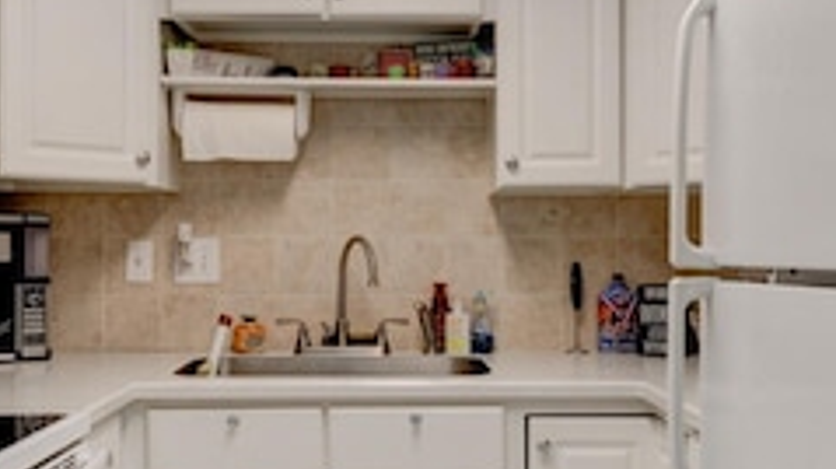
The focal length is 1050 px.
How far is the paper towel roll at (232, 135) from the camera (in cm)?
275.4
